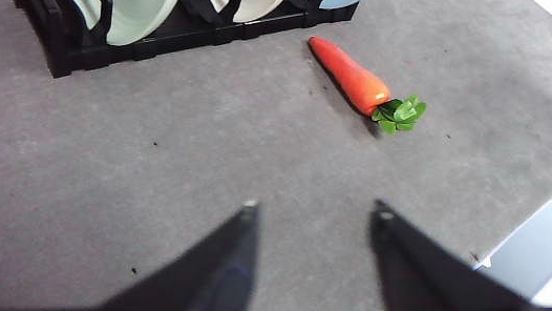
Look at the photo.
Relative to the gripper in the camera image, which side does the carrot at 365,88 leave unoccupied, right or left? left
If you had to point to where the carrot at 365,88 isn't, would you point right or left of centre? left
